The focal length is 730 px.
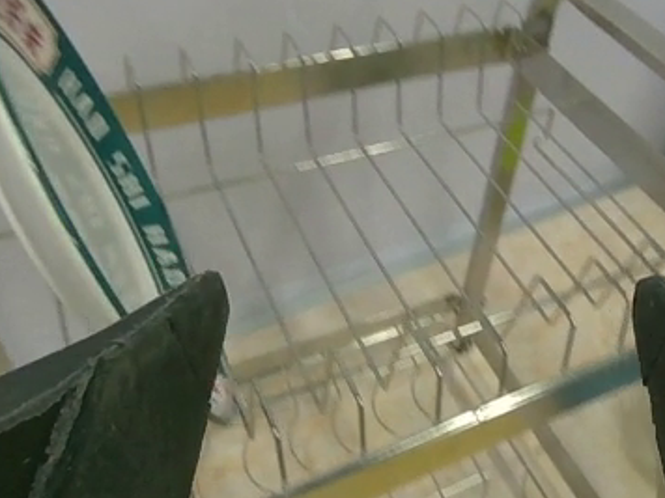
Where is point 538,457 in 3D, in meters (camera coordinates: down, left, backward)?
(0.192, -0.189, -0.662)

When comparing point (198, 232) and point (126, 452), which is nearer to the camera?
point (126, 452)

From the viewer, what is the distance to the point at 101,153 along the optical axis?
1.188ft

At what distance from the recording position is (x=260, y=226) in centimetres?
71.2

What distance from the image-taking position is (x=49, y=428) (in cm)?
8.8

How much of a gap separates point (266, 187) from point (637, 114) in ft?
1.599

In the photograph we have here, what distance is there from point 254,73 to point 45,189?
9.48 inches

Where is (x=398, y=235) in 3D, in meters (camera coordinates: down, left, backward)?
(-0.015, -0.075, -0.815)

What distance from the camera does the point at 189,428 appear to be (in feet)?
0.439

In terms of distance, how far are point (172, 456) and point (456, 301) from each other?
0.583 m

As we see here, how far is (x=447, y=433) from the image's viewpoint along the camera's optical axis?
267 millimetres

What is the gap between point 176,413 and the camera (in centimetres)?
12.7

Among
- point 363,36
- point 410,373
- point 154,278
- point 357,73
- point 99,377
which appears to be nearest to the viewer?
point 99,377

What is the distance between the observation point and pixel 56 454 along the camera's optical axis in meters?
0.089

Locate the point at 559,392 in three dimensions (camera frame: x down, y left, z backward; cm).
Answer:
(5.8, -9.1, -28.7)

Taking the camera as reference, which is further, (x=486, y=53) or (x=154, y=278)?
(x=486, y=53)

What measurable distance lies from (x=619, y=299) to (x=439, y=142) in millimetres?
270

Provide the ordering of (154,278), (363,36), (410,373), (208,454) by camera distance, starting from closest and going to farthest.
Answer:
(154,278) < (363,36) < (208,454) < (410,373)

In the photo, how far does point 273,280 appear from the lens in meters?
0.771

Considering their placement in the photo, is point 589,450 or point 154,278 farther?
point 589,450

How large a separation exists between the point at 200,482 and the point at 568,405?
42.4 cm

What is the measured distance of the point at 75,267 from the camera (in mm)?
201

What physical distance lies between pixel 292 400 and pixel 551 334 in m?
0.277
